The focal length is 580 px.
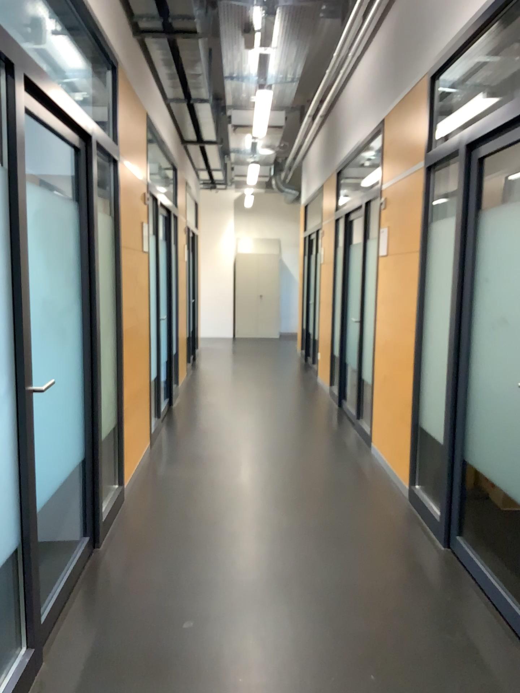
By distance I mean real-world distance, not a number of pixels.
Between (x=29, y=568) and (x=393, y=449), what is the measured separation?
2667 millimetres

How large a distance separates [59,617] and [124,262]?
6.61 ft

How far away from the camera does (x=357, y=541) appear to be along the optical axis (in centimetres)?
310

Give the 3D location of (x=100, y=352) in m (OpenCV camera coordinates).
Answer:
(-0.92, 0.04, 3.32)

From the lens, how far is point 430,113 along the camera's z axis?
11.6 ft

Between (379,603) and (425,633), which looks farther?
(379,603)

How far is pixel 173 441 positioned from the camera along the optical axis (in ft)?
15.8

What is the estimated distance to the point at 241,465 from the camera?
4.28m

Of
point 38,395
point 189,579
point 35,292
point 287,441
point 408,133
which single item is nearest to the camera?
point 35,292

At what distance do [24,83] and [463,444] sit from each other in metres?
2.41

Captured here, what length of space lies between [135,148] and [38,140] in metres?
0.89

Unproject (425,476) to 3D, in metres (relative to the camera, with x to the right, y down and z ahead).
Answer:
(0.94, 0.76, 3.33)

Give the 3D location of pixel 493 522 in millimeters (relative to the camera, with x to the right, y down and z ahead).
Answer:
(1361, 1045, 3404)

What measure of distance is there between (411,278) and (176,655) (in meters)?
2.63

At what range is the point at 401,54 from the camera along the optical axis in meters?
3.97

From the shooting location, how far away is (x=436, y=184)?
385 centimetres

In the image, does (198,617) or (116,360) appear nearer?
(198,617)

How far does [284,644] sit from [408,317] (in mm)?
2281

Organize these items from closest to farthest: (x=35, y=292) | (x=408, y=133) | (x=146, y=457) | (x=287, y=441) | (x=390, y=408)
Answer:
1. (x=35, y=292)
2. (x=408, y=133)
3. (x=390, y=408)
4. (x=146, y=457)
5. (x=287, y=441)

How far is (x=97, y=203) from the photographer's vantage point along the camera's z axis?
134 inches

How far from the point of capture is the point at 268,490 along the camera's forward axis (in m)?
3.81

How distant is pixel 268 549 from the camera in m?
2.99

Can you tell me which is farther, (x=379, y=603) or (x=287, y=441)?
(x=287, y=441)
